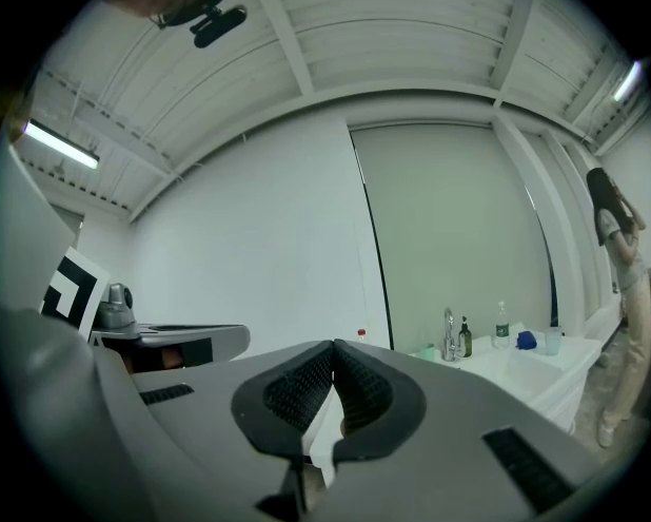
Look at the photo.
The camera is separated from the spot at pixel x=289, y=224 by 39.5 in.
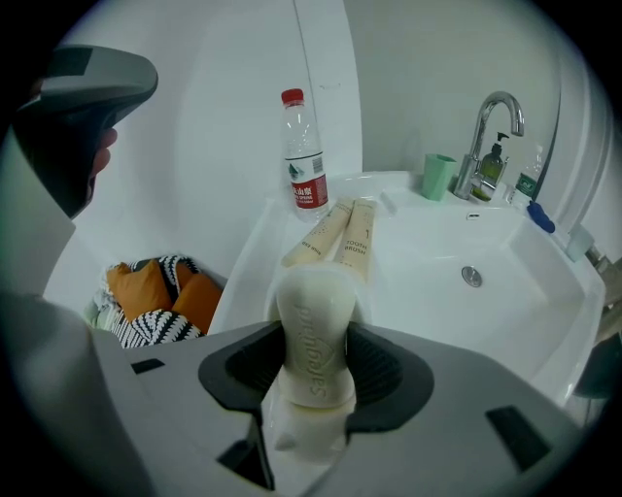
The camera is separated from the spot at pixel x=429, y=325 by 5.9 in.
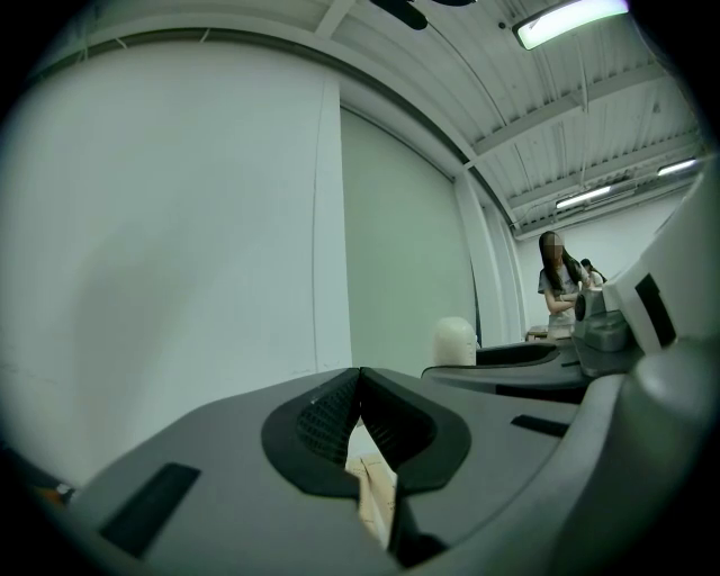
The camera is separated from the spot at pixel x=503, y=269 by 86.7 in.
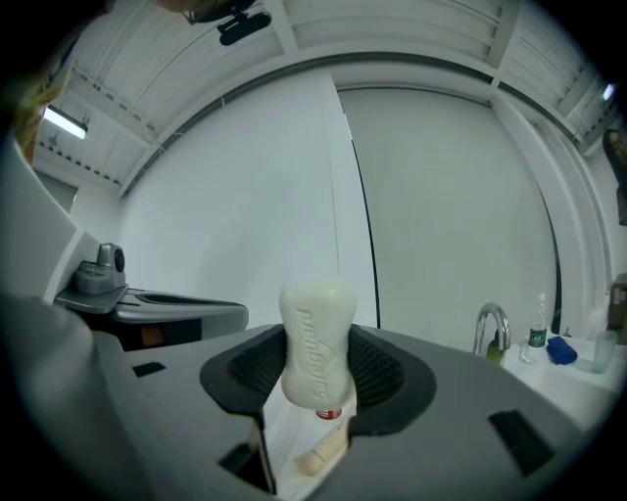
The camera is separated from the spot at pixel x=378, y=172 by 25.7 in.
